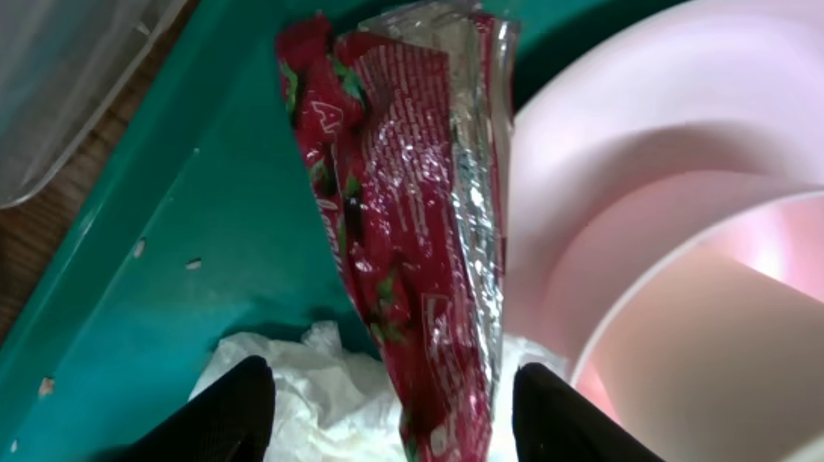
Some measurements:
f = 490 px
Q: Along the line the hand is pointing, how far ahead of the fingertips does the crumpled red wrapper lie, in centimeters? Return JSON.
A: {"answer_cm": 3.4}
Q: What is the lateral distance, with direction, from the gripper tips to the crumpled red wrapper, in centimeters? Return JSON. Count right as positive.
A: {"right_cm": 0.4}
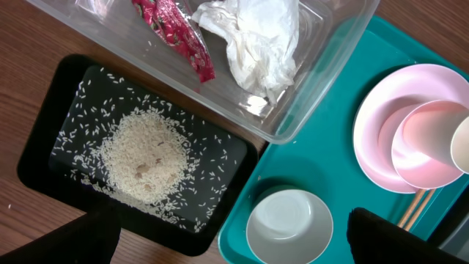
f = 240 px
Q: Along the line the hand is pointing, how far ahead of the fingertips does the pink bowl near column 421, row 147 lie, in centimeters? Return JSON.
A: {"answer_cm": 20.5}
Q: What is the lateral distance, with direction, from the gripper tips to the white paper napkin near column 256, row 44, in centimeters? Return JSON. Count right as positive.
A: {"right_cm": 2.7}
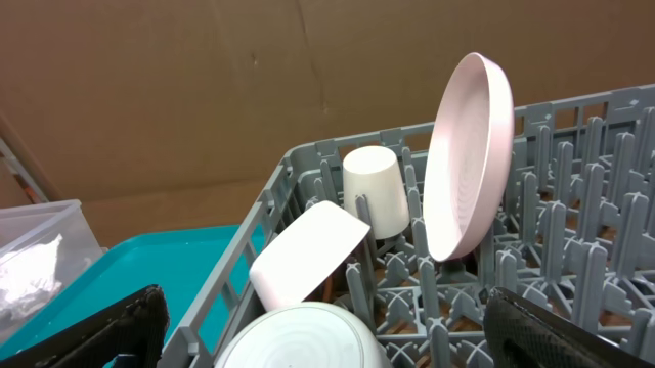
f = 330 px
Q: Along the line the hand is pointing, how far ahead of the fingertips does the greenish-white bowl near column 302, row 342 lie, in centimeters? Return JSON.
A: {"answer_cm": 6.5}
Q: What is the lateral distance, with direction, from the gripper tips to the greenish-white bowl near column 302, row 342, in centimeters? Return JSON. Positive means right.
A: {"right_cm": -1.3}
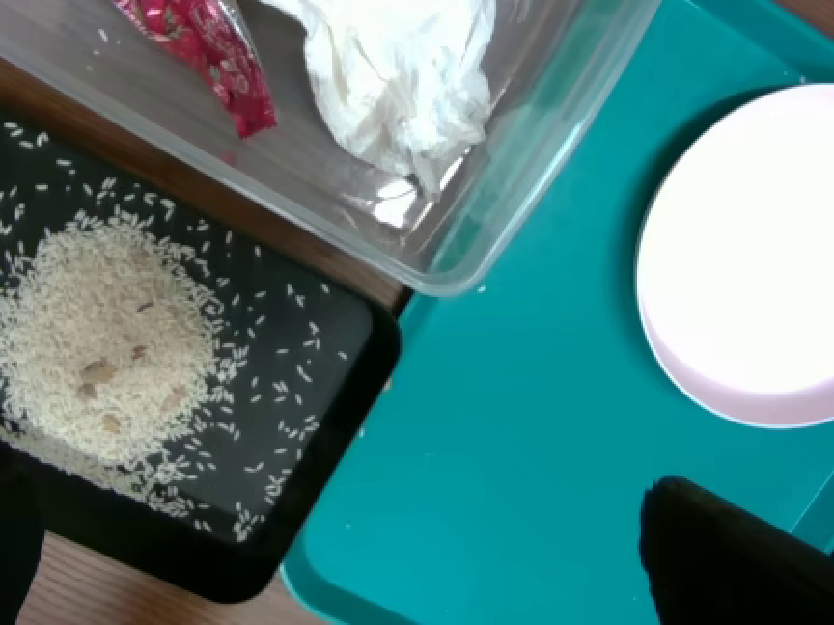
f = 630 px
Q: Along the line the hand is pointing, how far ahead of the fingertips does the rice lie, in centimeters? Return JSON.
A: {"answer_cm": 22.2}
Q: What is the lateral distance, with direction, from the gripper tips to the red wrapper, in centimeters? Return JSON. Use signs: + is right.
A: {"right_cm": -7.6}
